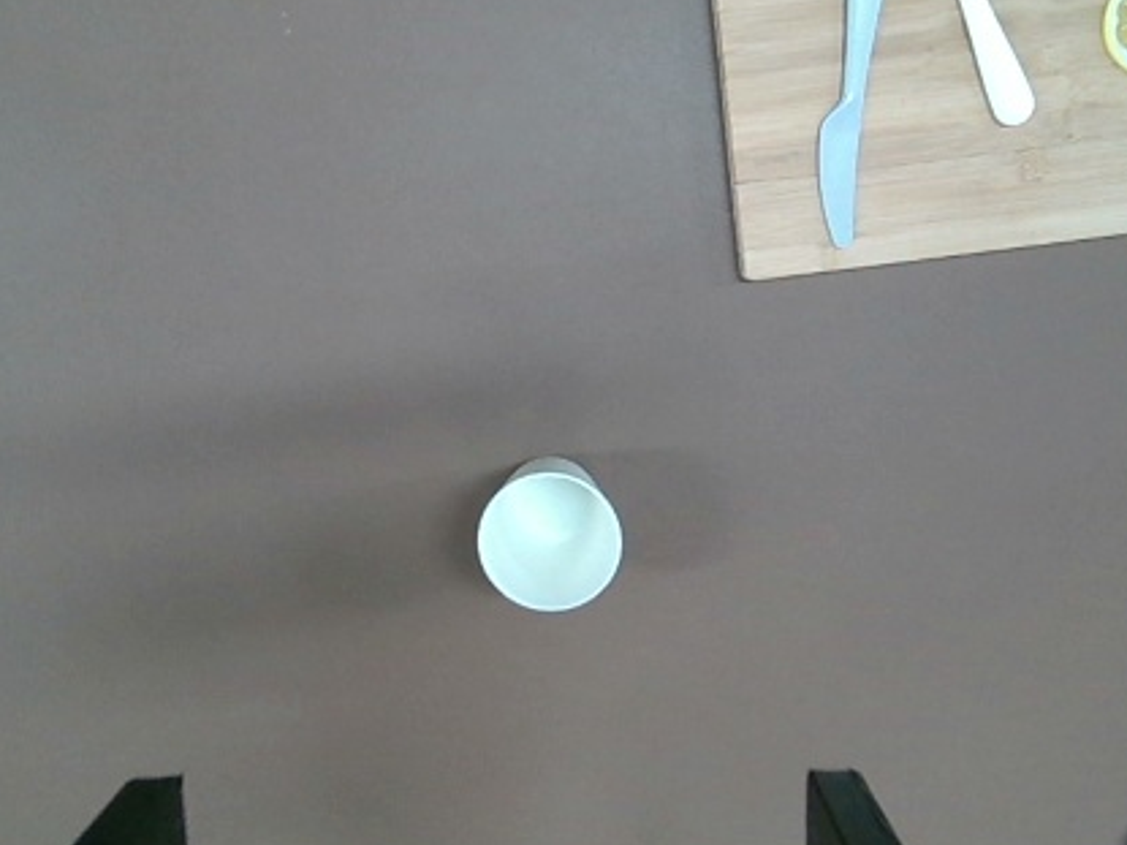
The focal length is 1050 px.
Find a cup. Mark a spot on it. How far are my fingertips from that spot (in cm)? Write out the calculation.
Where the fingertips would meet: at (496, 789), depth ~ 16.4 cm
Cup: at (549, 544), depth ~ 56.9 cm
Ahead = object depth - fingertip depth = 56.9 - 16.4 = 40.5 cm
Right of the fingertips ~ 0.2 cm
Down from the fingertips ~ 1.5 cm
Distance = sqrt(ahead**2 + right**2 + down**2) = sqrt(40.5**2 + 0.2**2 + 1.5**2) = 40.5 cm
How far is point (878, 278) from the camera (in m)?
0.615
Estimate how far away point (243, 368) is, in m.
0.623
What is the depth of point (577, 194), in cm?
60.6
